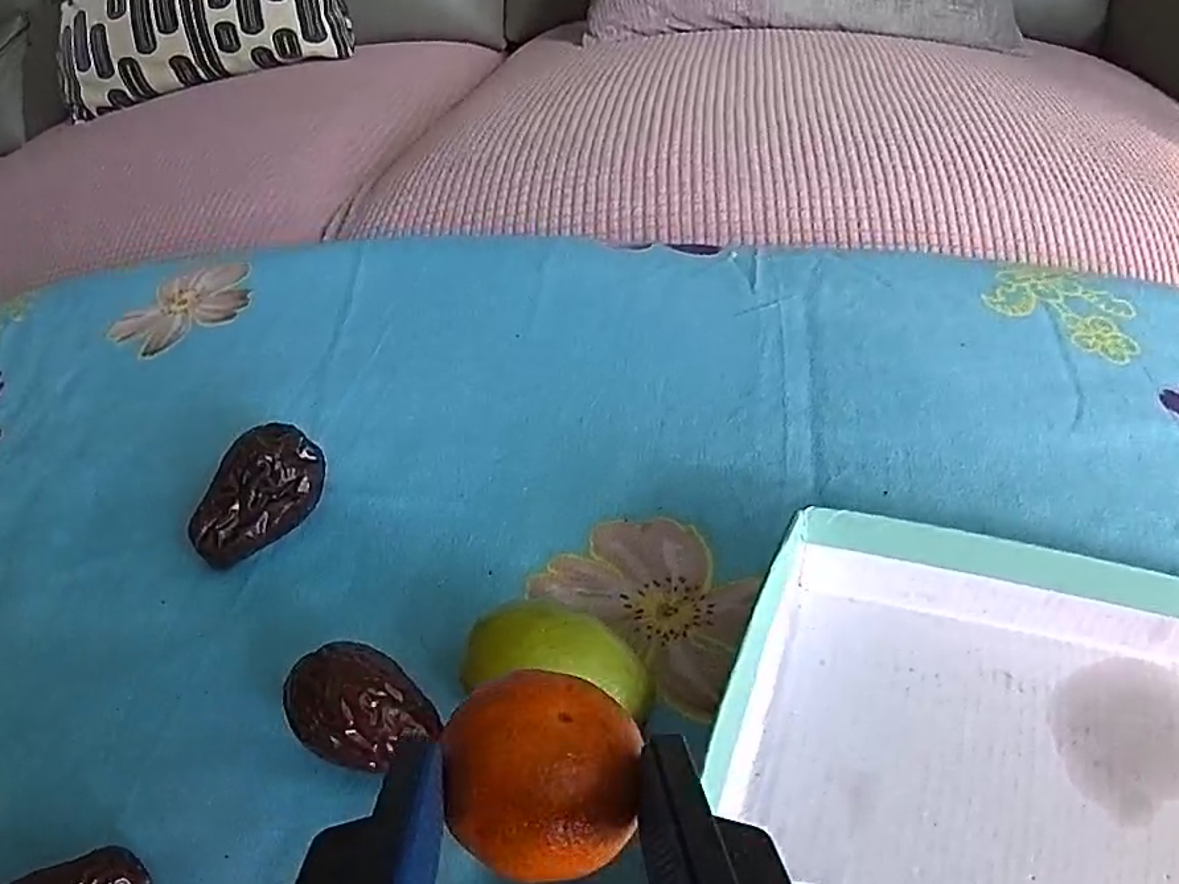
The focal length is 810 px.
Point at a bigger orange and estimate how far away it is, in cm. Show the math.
Position in the image: (538, 748)
Endpoints: (541, 670), (541, 882)
Span in the image = 882 - 670 = 212 px
Real span ≈ 3.5 cm
Depth = focal length * real span / span in the image = 810 * 3.5 / 212 = 13.4 cm
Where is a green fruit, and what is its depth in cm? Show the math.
Position in the image: (524, 634)
Endpoints: (468, 640), (648, 670)
Span in the image = sqrt((648 - 468)^2 + (670 - 640)^2) = 182 px
Real span ≈ 4.5 cm
Depth = focal length * real span / span in the image = 810 * 4.5 / 182 = 20.0 cm
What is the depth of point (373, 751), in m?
0.195
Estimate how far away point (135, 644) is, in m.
0.252
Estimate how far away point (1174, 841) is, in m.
0.152
